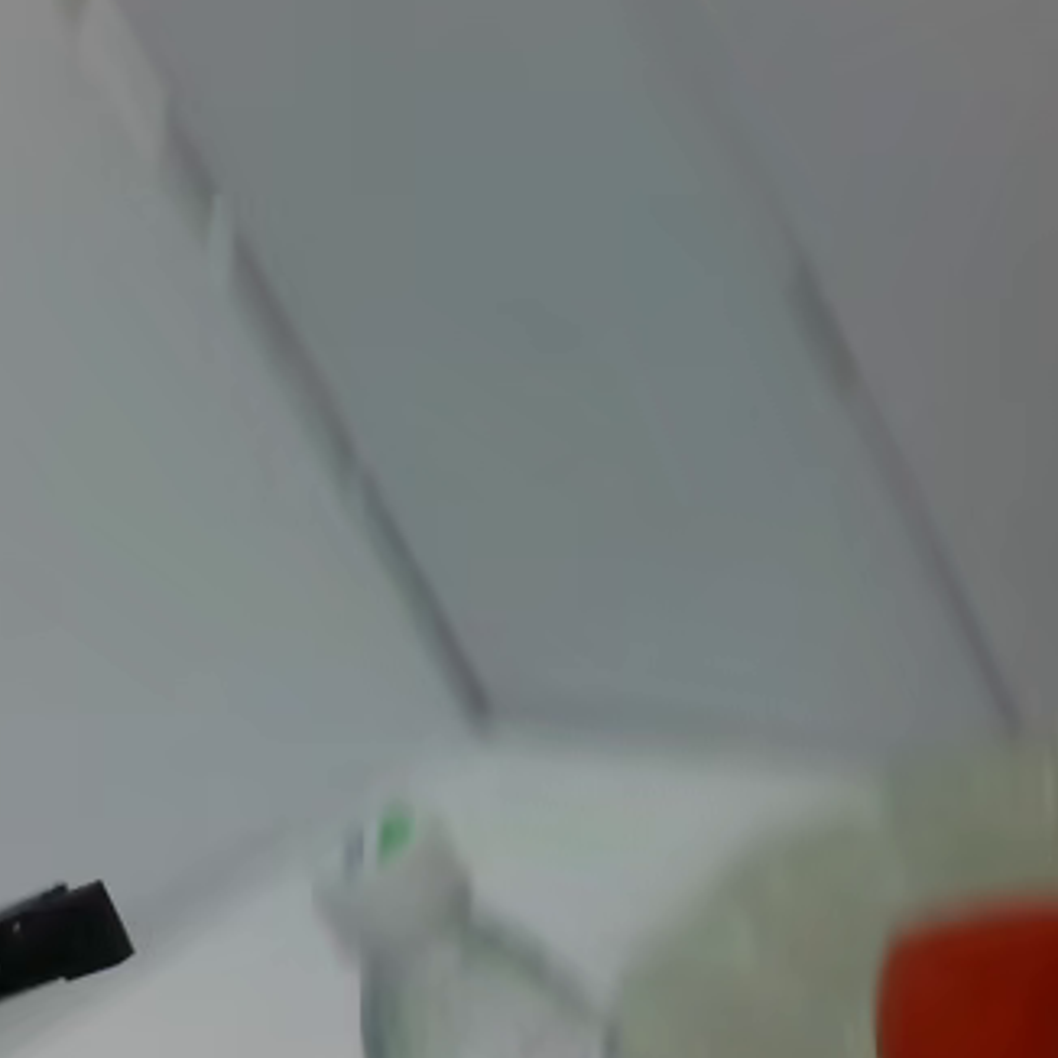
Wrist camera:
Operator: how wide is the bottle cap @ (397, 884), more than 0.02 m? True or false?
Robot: true
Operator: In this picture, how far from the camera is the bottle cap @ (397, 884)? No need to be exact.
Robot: The camera sees the bottle cap @ (397, 884) at a depth of 44 cm.
